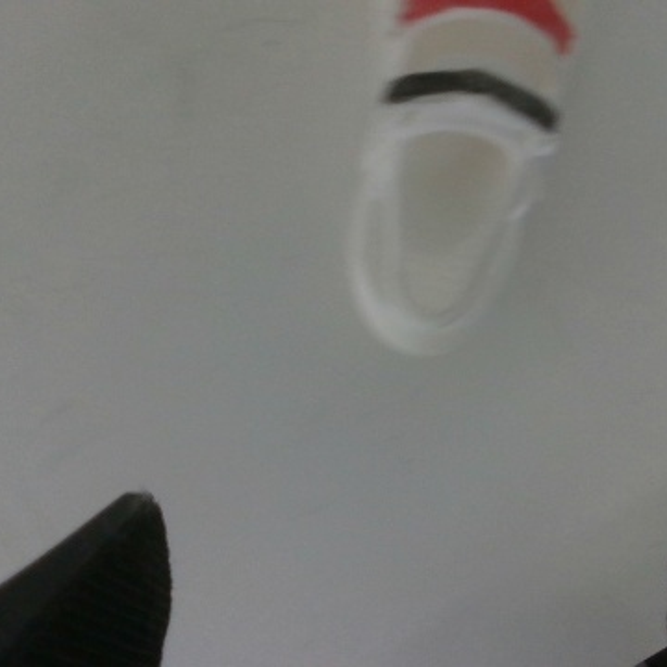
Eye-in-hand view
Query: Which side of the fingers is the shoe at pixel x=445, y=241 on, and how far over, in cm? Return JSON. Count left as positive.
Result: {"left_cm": -1.1}
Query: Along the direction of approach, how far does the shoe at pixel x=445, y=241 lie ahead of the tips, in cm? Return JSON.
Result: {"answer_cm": 12.3}
